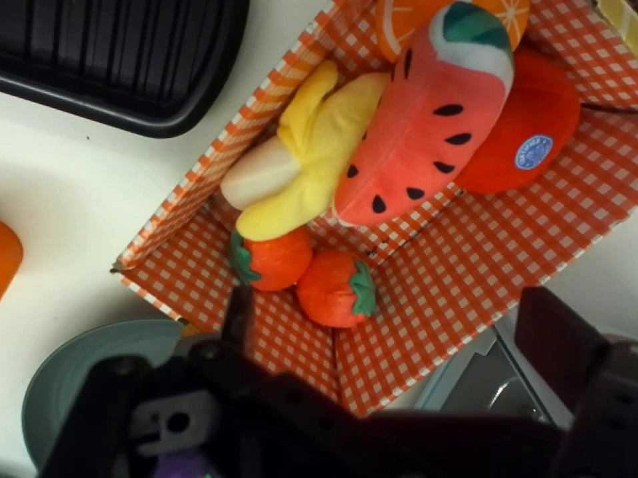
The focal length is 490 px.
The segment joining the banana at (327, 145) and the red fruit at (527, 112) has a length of 101 mm.
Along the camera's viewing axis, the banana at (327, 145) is 270 mm out.
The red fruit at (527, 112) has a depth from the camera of 246 mm.
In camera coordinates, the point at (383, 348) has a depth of 315 mm.
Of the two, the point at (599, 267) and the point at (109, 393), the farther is the point at (599, 267).
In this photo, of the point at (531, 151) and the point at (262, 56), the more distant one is the point at (262, 56).
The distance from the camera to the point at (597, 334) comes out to 131 mm.
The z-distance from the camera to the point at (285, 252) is 301 mm.
